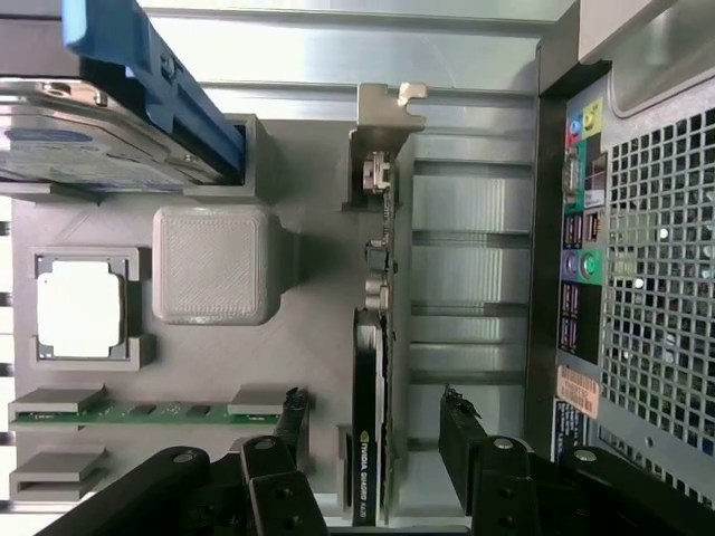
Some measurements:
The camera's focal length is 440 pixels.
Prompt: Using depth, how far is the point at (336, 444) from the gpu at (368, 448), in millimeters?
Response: 82 mm.

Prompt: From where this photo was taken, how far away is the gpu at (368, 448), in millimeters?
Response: 171 mm.

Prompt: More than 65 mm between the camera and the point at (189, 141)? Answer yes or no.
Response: Yes.

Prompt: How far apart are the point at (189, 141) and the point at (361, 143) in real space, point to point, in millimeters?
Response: 56 mm.

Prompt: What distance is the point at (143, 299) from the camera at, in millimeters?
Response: 239 mm.

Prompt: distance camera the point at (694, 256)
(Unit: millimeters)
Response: 145 mm.

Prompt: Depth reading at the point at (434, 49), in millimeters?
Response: 244 mm.

